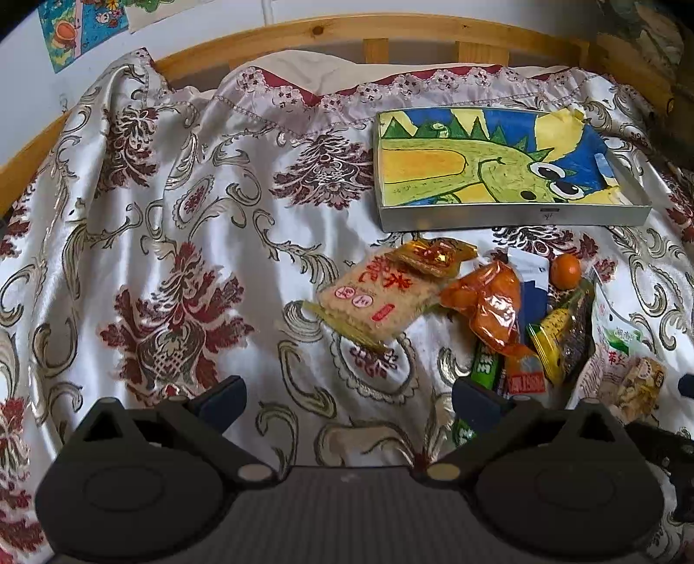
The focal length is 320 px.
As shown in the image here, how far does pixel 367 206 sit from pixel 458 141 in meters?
0.21

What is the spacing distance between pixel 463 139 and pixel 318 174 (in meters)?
0.23

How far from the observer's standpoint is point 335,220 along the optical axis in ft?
1.12

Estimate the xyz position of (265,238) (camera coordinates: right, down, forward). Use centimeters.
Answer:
(-9.1, -6.7, 33.3)

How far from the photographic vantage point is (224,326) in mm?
225

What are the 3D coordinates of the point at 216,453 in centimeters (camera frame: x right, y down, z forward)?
(-3.1, 3.6, 6.4)

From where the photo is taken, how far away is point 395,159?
412 millimetres

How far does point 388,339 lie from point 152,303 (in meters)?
0.22

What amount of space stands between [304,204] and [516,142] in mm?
339

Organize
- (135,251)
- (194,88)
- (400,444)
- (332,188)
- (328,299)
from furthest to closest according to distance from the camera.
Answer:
1. (194,88)
2. (332,188)
3. (135,251)
4. (328,299)
5. (400,444)

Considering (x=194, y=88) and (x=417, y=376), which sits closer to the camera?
(x=417, y=376)

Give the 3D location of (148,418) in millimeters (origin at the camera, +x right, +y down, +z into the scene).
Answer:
(-61, 35, 79)

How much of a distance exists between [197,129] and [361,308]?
0.35 metres

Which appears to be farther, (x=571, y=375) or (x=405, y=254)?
(x=405, y=254)

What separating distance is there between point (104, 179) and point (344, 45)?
1.549ft

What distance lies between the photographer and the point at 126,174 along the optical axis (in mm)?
317

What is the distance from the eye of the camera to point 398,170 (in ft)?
1.30

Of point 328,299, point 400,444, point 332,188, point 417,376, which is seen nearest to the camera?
point 400,444

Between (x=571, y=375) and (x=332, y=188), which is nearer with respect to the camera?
(x=571, y=375)

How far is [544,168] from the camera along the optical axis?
1.190 ft

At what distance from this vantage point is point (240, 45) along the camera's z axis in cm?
43.4

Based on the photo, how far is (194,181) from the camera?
35.9cm

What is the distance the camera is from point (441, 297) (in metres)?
0.23
